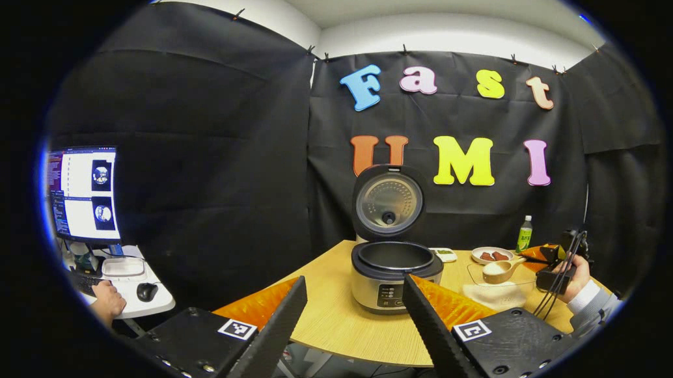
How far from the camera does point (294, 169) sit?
1.103m

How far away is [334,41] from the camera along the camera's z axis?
1301mm

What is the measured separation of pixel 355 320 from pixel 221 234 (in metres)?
0.701

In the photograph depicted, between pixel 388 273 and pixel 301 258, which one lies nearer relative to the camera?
pixel 388 273

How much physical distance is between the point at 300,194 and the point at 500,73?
4.903 feet

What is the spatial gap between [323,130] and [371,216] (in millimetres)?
810

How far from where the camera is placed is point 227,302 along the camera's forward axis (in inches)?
30.36

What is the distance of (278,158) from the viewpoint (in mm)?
1024

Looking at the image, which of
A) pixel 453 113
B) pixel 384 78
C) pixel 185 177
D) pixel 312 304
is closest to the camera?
pixel 312 304

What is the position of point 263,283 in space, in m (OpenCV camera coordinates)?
(-0.396, 0.556, 0.942)

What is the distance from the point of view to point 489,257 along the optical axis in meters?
0.619

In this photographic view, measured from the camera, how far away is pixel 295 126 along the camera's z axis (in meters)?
1.097

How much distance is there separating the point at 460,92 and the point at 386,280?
1155 millimetres

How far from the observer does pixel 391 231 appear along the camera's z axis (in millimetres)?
536

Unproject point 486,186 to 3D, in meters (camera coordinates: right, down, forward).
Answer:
(0.762, -0.015, 0.860)

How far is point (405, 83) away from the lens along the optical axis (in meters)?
1.041

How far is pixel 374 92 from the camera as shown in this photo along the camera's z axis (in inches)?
44.14

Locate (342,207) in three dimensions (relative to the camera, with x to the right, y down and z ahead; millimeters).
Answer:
(29, 112, 1117)

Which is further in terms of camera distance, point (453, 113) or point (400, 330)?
point (453, 113)

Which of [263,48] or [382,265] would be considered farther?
[263,48]

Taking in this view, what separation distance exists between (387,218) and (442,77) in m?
1.054

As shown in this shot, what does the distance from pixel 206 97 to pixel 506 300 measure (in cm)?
127.8

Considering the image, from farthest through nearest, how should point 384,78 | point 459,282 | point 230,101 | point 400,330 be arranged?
point 384,78
point 230,101
point 459,282
point 400,330
